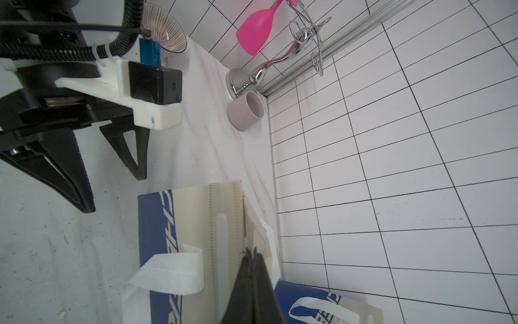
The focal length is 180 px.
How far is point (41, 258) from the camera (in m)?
0.244
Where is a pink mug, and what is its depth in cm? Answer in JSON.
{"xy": [245, 110], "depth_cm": 56.2}
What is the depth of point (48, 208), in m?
0.260
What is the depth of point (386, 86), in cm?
53.9
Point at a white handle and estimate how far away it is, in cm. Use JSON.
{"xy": [337, 311], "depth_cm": 39.1}
